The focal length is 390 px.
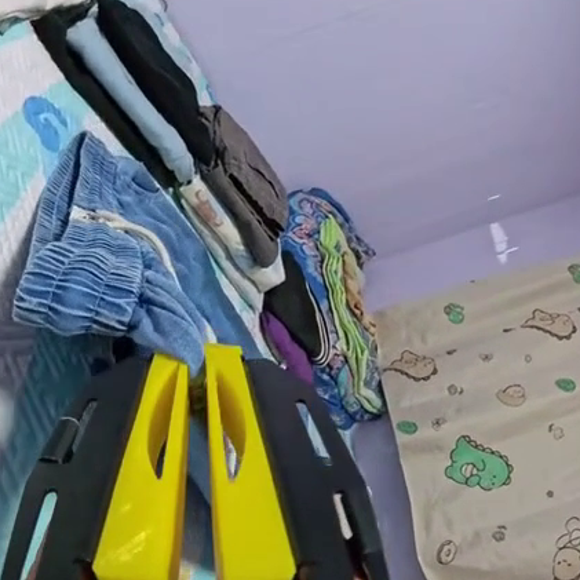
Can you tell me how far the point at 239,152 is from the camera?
89.6 cm

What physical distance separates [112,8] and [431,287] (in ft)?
6.61

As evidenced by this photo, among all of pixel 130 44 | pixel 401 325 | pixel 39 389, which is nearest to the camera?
pixel 39 389

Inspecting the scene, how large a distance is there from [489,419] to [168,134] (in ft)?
5.26

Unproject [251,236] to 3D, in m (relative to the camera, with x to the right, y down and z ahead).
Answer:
(-0.085, -0.123, 0.877)

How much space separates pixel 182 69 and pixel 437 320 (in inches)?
65.34

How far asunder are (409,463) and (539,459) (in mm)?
567

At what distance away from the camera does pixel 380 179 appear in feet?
7.06

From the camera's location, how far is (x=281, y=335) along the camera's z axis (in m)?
1.09

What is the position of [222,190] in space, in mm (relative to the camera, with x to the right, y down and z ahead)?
(-136, -211, 798)

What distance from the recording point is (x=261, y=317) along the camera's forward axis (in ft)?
3.49

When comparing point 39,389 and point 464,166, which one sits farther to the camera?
point 464,166

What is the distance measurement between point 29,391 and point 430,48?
2.16 meters

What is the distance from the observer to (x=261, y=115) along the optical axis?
6.016 feet

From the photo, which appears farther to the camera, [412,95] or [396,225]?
[396,225]

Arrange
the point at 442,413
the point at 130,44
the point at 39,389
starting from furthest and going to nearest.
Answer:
1. the point at 442,413
2. the point at 130,44
3. the point at 39,389

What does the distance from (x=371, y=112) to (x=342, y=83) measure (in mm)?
216

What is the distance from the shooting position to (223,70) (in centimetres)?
166.9

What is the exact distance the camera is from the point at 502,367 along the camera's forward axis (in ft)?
5.43

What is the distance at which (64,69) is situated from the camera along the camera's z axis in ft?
1.60

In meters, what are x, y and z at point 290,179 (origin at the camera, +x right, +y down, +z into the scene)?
(0.013, -0.593, 2.070)

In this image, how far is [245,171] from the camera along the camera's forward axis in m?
0.86

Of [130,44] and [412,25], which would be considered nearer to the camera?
[130,44]
